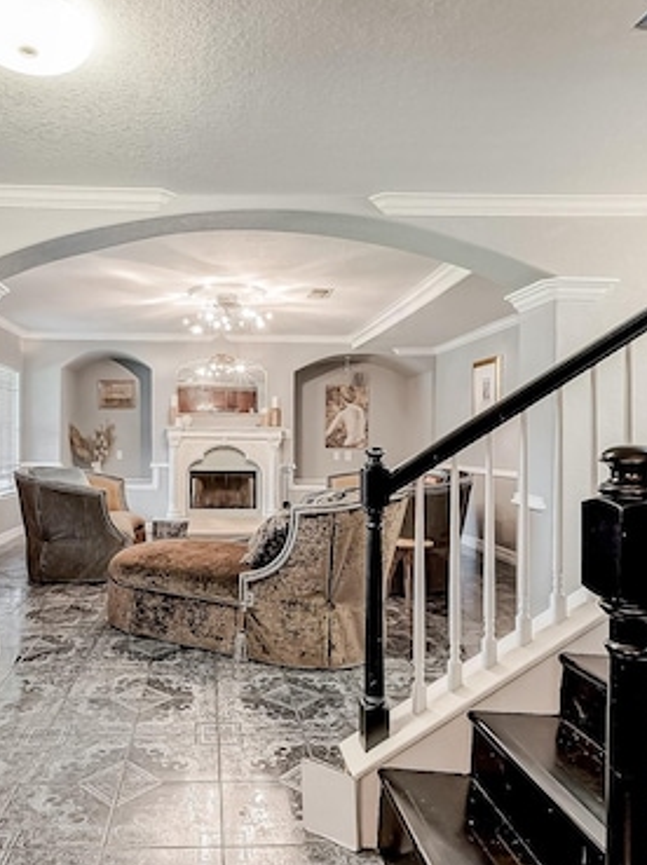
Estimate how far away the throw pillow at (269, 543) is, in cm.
339.8
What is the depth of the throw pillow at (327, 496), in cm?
355.3
